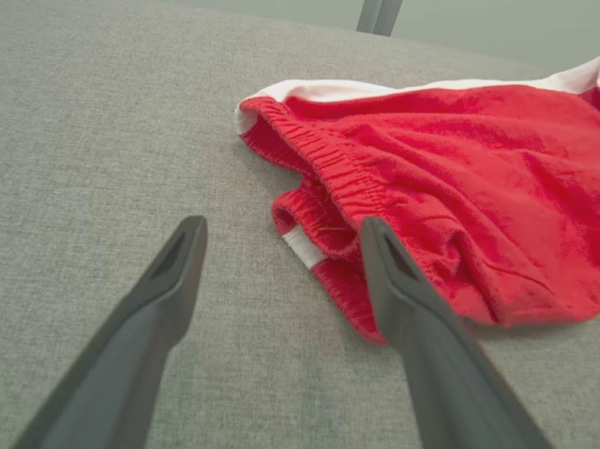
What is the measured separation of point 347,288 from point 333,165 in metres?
0.052

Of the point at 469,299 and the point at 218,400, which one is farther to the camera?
the point at 469,299

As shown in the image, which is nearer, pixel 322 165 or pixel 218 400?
pixel 218 400

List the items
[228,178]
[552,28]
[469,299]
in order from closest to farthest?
1. [469,299]
2. [228,178]
3. [552,28]

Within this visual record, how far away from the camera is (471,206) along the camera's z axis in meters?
0.167

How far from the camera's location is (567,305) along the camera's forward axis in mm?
167

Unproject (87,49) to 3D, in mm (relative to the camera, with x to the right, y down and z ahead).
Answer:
(-142, -117, 242)

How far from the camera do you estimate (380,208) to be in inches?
6.36

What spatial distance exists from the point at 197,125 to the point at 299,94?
0.058 meters

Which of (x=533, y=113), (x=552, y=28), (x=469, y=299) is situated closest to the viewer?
(x=469, y=299)

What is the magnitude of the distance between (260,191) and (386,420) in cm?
10.8

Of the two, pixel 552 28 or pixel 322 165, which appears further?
pixel 552 28

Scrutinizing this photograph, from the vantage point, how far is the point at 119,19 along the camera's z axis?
281 mm

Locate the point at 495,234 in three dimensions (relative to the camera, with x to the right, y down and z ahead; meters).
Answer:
(0.081, 0.004, 0.165)

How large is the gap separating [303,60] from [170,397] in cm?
24.5

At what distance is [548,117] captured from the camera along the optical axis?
223mm

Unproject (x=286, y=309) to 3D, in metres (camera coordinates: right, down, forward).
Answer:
(-0.005, 0.033, 0.152)

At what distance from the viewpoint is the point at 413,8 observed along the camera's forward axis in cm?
67.5

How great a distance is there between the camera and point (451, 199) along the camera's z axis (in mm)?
167

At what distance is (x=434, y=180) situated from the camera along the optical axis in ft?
0.552

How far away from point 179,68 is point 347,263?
0.577 feet

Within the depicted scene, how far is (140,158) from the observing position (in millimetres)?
184

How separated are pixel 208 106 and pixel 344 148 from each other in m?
0.093
